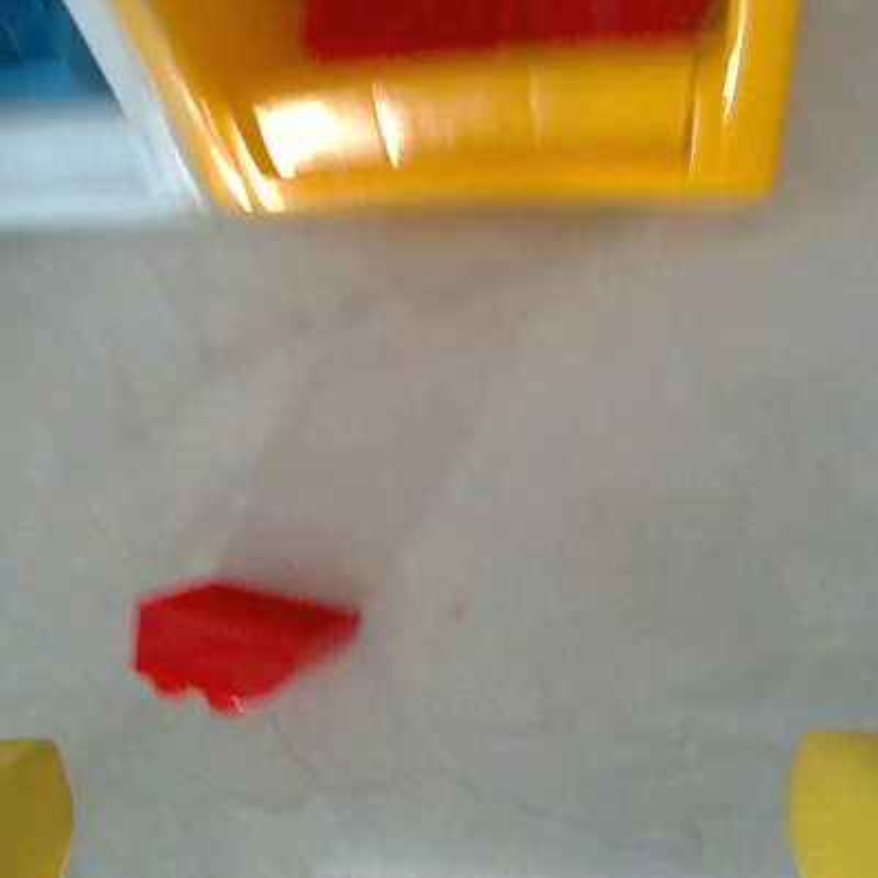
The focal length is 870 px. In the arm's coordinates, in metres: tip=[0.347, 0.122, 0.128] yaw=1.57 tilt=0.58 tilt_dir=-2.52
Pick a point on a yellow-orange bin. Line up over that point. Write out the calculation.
Yellow-orange bin: at (593, 121)
Spot straight below the gripper: (600, 605)
Error right in the picture ≈ 0.007 m
Error up in the picture ≈ 0.096 m
Picture right, in the arm's axes = (cos(yaw), sin(yaw)) = (cos(1.57), sin(1.57)) = (0.001, 1.000)
Picture up, in the arm's axes = (-sin(yaw), cos(yaw)) = (-1.000, 0.001)
Move = error right × picture right + error up × picture up = 0.007 × (0.001, 1.000) + 0.096 × (-1.000, 0.001) = (-0.096, 0.007) m
Target = tip + move = (0.347, 0.122) + (-0.096, 0.007) = (0.251, 0.129) m
Distance to move = √((-0.096)² + 0.007²) = 0.096 m
Lined up already (within 0.02 m)? 0.096 ≥ 0.02, so no
